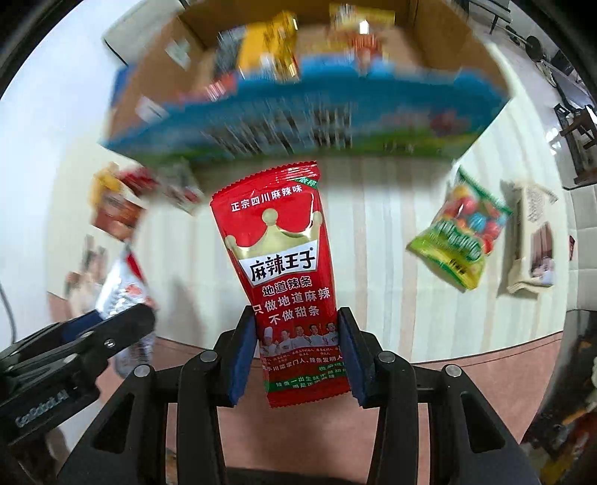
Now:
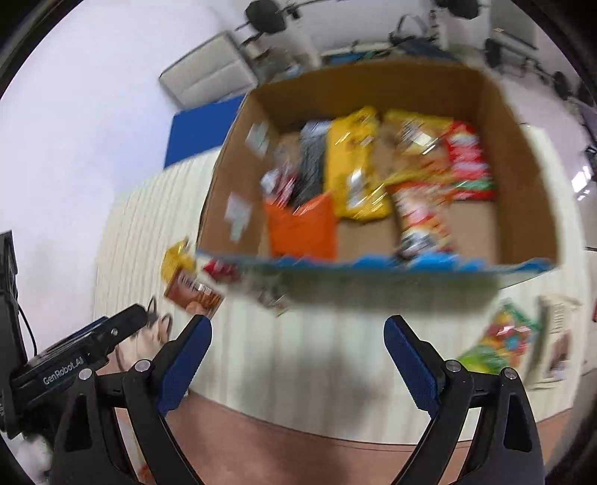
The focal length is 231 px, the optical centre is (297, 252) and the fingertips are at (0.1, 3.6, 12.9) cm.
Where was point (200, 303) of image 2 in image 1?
[123, 221]
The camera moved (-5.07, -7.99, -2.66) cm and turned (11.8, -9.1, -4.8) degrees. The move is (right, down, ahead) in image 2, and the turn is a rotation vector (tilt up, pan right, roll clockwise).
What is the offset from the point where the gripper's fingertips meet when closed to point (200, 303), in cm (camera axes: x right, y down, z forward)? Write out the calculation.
Match in image 1: (123, 221)
Lens distortion: too large to triangulate
Depth by eye ≈ 32.2 cm
Right of the camera ≈ -14.7 cm
Down from the camera ≈ 7.7 cm
Offset = (right, down, depth) - fingertips = (-14.7, 7.7, 32.2) - (0.1, 3.6, 12.9) = (-14.8, 4.1, 19.3) cm
Is that point where the fingertips would close? no
